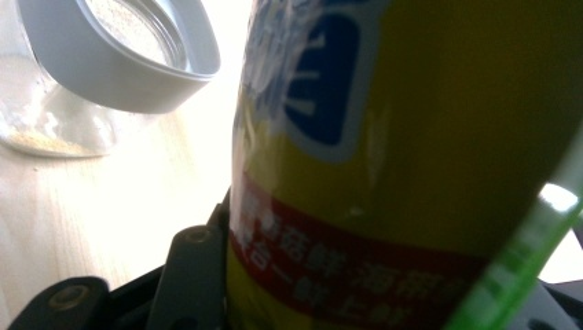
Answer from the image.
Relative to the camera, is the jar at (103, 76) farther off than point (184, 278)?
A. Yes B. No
A. Yes
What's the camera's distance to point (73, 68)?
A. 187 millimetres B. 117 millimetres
B. 117 millimetres
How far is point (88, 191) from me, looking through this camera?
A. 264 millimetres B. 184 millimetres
B. 184 millimetres
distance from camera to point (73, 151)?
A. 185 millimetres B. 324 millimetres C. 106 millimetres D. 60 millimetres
A. 185 millimetres
